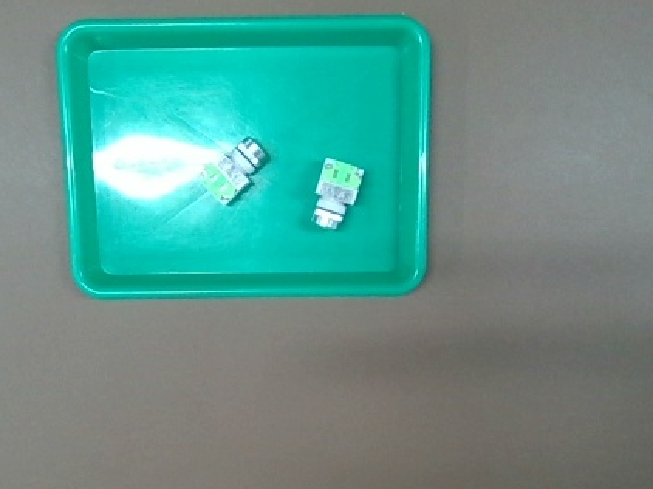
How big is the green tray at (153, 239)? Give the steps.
True size ≈ 33.6 cm
Edges: (66, 158), (428, 156)
Size in pixels = sqrt((428 - 66)^2 + (158 - 156)^2) = 362 px
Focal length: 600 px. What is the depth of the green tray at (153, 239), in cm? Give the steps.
Depth = focal length * true size / size in pixels = 600 * 33.6 / 362 = 55.7 cm
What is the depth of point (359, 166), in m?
0.578
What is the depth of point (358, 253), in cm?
59.2
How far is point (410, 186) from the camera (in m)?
0.569
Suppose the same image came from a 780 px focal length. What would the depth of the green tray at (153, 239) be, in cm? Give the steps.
Depth = focal length * true size / size in pixels = 780 * 33.6 / 362 = 72.4 cm
